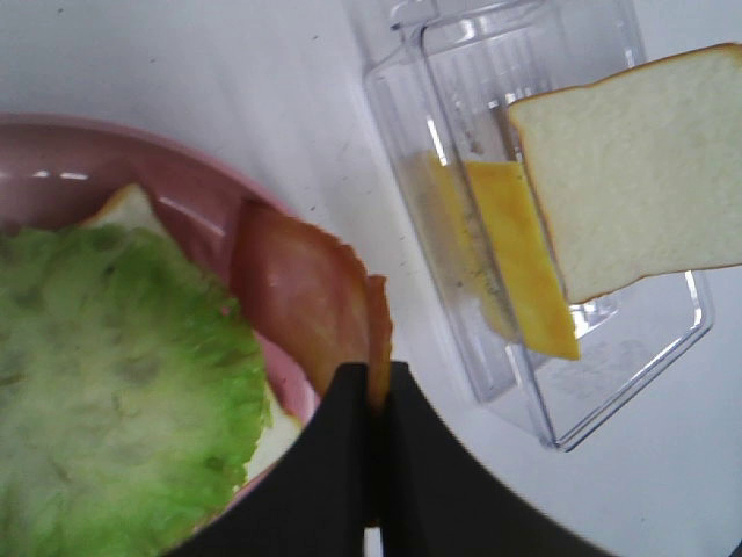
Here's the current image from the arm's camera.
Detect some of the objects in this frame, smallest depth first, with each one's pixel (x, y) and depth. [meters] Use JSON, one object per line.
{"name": "pink plate", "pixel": [56, 172], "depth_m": 0.184}
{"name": "white bread slice", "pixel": [130, 207], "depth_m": 0.184}
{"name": "yellow cheese slice", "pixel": [502, 194], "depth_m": 0.203}
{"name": "clear plastic container", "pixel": [439, 99], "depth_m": 0.215}
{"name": "white bread slice", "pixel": [634, 174], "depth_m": 0.273}

